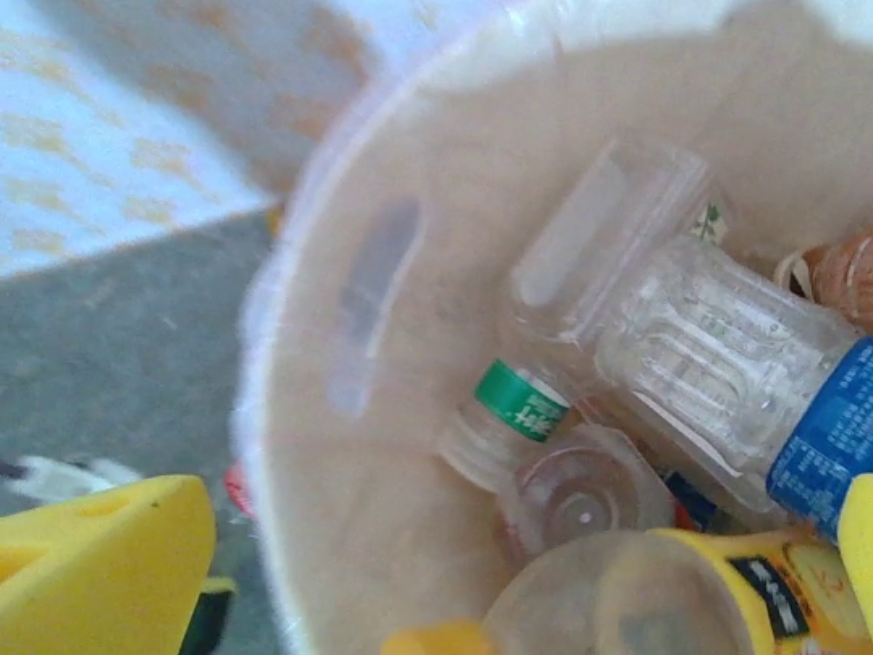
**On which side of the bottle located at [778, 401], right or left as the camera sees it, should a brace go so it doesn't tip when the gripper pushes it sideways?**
right

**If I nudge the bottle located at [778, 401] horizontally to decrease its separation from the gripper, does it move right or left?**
left

